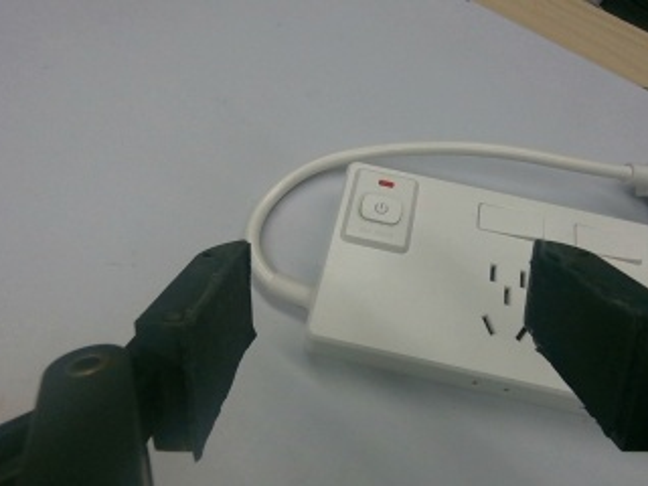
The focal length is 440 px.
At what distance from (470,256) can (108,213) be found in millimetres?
170

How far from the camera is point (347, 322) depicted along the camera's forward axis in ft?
0.559

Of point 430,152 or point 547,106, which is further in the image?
point 547,106

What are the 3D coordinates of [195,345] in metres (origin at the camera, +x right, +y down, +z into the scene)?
(-0.020, 0.016, 0.071)

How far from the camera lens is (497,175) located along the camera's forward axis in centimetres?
23.4

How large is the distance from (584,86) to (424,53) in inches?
4.10

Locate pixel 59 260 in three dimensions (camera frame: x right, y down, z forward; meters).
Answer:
(-0.119, 0.008, 0.206)

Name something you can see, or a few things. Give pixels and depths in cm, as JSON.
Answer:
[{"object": "white power strip", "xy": [448, 274], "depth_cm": 18.0}]

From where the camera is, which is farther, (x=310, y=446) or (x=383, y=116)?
(x=383, y=116)

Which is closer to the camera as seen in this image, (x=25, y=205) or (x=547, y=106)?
(x=25, y=205)

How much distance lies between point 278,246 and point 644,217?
19.4 cm

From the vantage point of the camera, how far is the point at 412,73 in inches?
10.59

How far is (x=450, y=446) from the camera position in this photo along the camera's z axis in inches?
6.78

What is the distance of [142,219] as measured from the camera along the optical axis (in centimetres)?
21.6

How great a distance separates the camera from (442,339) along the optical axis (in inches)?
6.63

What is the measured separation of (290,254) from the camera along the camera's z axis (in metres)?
0.210

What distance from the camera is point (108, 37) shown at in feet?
0.903

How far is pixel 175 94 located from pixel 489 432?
0.773 ft
